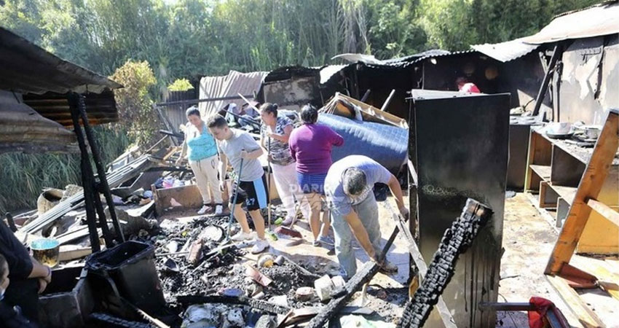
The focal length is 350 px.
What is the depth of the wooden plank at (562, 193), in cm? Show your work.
Edge pixels: (549, 185), (577, 189)
True size ≈ 37.3 cm
Size in pixels = √((577 − 549)² + (189 − 185)²) = 28 px
Depth = focal length × true size ÷ size in pixels = 350 × 37.3 ÷ 28 = 466.2 cm
